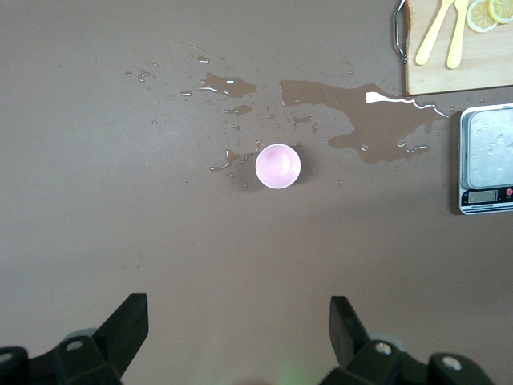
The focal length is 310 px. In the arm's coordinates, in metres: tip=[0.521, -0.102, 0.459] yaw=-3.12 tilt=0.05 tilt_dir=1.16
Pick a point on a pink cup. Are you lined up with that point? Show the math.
Pink cup: at (278, 164)
Going straight down, the gripper lands at: (258, 196)
Offset right in the picture ~ 0.037 m
Offset up in the picture ~ 0.065 m
Picture right, in the arm's axes = (cos(yaw), sin(yaw)) = (cos(-3.12), sin(-3.12)) = (-1.000, -0.022)
Picture up, in the arm's axes = (-sin(yaw), cos(yaw)) = (0.022, -1.000)
Move = offset right * picture right + offset up * picture up = 0.037 * (-1.000, -0.022) + 0.065 * (0.022, -1.000) = (-0.036, -0.066) m
Goal = tip + move = (0.521, -0.102) + (-0.036, -0.066) = (0.485, -0.168) m
Length of the move = sqrt((-0.036)**2 + (-0.066)**2) = 0.075 m
Lined up (within 0.02 m)? 0.075 >= 0.02, so no
